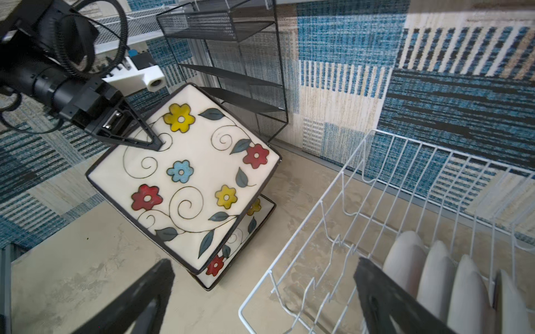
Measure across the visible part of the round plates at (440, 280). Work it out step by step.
True size ~ 3.0 cm
Opposite edges: (420, 277), (452, 283)
Apparent size = sqrt((452 - 420)**2 + (283 - 277)**2) = 33 px
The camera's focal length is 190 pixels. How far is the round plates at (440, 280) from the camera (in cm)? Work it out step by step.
Depth = focal length * true size / apparent size = 190 * 3.0 / 33 = 17.3 cm
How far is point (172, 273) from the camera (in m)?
0.10
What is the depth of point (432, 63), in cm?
32.4
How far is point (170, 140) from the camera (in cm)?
30.5
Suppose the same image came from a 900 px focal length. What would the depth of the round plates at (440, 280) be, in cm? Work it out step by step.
Depth = focal length * true size / apparent size = 900 * 3.0 / 33 = 81.8 cm
